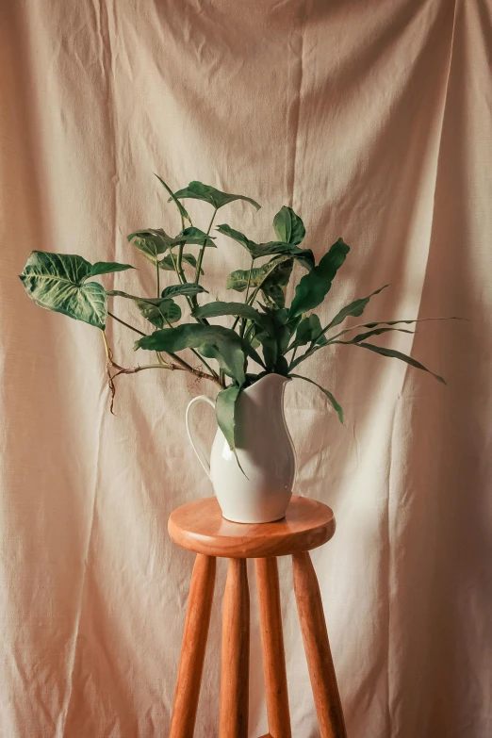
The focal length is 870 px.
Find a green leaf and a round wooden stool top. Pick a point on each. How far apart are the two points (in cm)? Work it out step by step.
Green leaf: at (392, 323), depth ≈ 150.3 cm
Round wooden stool top: at (251, 536), depth ≈ 138.1 cm
Difference in the image plane ≈ 42.1 cm
Depth difference = 150.3 − 138.1 = 12.2 cm
Total distance = √(difference in the image plane² + depth difference²) = √(42.1² + 12.2²) = 43.8 cm
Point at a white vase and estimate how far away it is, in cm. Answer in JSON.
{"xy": [254, 455], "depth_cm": 143.7}
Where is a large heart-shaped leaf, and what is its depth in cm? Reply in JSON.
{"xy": [269, 247], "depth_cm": 146.8}
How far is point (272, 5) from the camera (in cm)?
168.3
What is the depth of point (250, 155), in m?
1.712
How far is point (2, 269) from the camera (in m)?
1.654
